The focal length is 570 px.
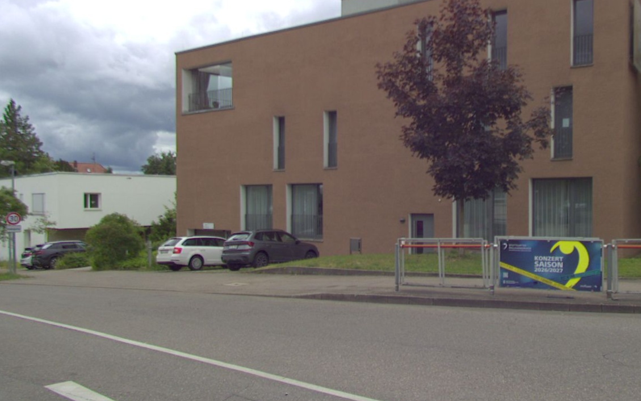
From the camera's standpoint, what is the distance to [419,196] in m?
23.1

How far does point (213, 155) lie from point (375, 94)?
10.4 metres

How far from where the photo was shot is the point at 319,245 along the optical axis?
1036 inches

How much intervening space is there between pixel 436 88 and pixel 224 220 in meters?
16.7

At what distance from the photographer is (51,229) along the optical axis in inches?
2024

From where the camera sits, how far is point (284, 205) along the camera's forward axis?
1089 inches

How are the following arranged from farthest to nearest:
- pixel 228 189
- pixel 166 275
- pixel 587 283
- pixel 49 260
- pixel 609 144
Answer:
1. pixel 49 260
2. pixel 228 189
3. pixel 166 275
4. pixel 609 144
5. pixel 587 283

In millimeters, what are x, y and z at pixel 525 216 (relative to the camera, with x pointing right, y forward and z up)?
(7595, 20324, -554)

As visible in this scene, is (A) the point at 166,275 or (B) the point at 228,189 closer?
(A) the point at 166,275

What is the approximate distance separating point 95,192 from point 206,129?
82.6 feet

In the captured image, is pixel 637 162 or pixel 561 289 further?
pixel 637 162

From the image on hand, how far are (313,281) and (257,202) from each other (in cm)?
1408

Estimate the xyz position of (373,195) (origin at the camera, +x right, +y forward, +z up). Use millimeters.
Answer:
(2306, 24490, 198)

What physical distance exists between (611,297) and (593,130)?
1116 cm

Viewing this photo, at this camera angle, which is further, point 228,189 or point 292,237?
point 228,189

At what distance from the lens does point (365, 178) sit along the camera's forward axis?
24717 millimetres

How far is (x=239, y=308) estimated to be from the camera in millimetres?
11782

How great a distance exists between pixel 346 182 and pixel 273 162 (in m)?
4.48

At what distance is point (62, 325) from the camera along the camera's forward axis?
397 inches

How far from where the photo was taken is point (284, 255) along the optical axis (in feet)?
73.2

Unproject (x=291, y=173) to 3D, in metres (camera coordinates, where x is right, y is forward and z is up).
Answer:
(-1.34, 27.30, 1.24)

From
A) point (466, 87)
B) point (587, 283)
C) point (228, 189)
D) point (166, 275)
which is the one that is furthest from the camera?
point (228, 189)

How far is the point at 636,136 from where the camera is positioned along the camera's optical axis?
2058cm
